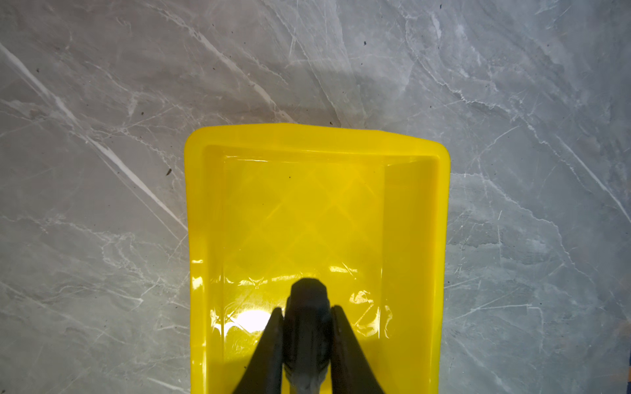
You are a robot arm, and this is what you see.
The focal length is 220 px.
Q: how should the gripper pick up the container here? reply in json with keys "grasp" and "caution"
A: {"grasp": "pinch the raised rim from above", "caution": "keep it level and don't squeeze hard enough to bend the wall"}
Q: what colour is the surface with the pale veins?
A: it's grey with whitish streaks.
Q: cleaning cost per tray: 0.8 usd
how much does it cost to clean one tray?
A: it costs 0.8 usd per tray.
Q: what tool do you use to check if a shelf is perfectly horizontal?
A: a spirit level
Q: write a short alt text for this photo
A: gripper over an empty plastic tray
Q: Please tell me the depth of the spot at pixel (155, 114) as seen from the camera.
A: Around 18.7 cm.
